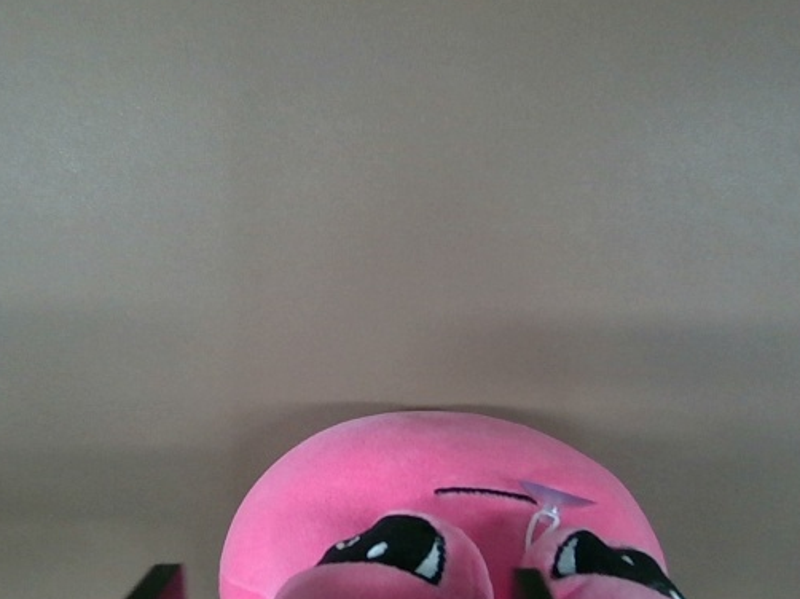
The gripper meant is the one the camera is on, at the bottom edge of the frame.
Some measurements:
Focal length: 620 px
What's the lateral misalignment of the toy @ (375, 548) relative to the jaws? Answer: Something like 6 millimeters to the right.
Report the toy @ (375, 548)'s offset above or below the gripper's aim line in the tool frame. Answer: It's 13 millimeters up.
